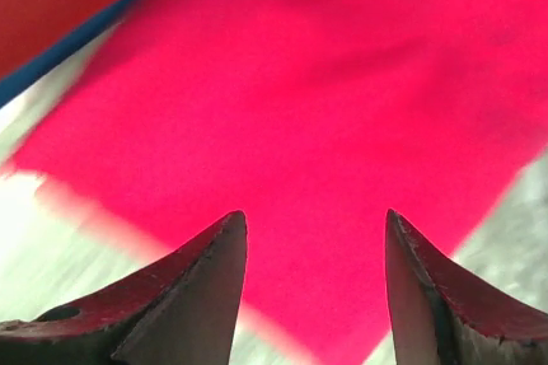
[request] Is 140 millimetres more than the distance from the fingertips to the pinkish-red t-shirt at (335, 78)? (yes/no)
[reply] yes
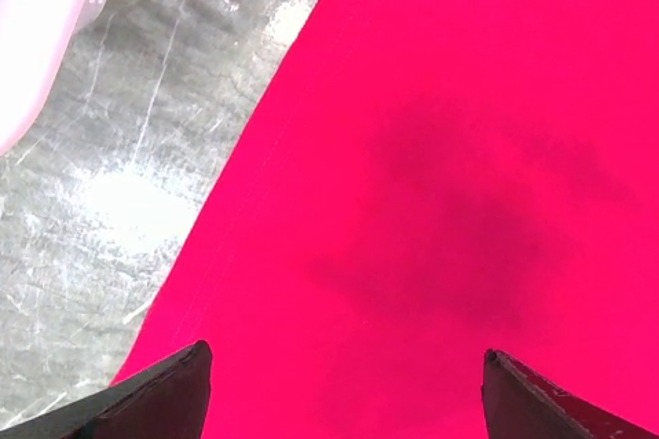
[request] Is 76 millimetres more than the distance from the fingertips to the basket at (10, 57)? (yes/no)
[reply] no
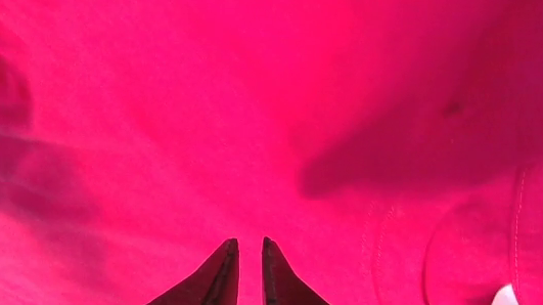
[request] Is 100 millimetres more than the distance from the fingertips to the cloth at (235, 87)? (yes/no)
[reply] yes
